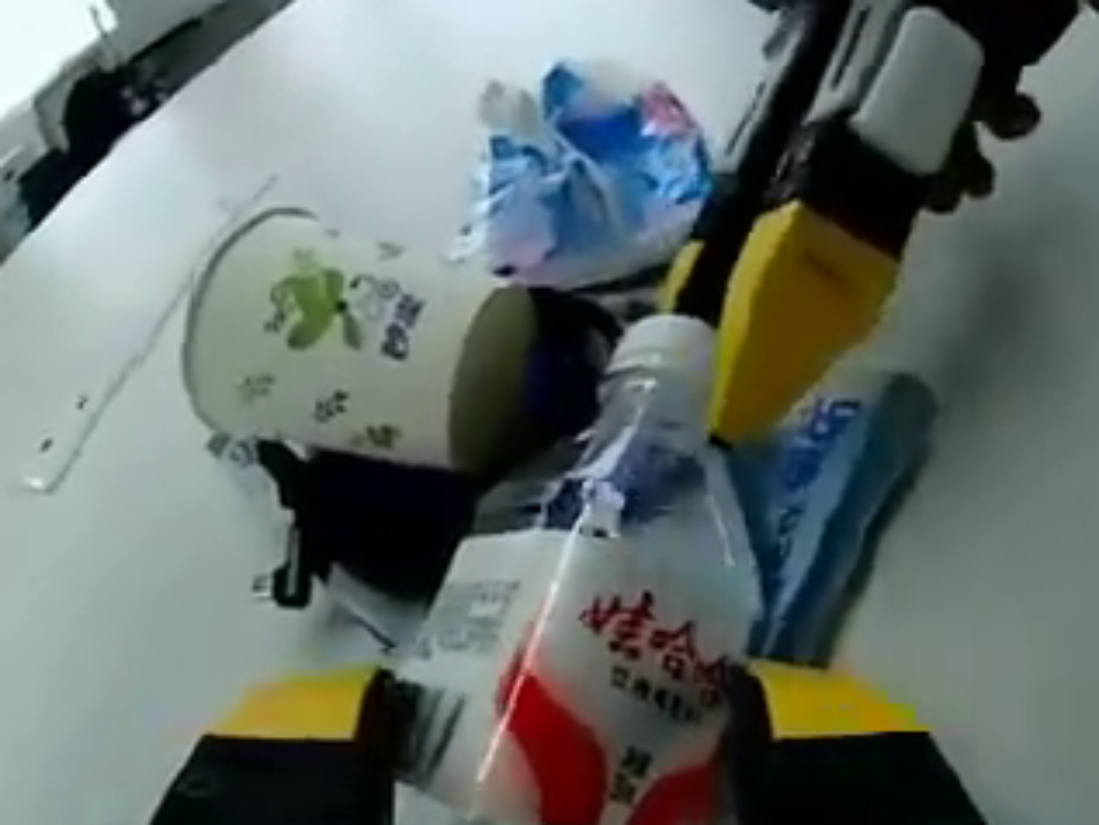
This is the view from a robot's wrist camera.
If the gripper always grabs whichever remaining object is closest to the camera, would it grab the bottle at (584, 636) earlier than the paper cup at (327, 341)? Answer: yes
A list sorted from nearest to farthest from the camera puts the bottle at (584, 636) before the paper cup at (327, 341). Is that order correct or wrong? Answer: correct
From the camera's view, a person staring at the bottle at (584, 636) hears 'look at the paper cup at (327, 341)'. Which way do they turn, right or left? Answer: left
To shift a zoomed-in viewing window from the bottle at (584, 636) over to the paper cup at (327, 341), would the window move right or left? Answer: left
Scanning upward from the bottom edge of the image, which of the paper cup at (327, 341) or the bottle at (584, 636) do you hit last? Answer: the paper cup
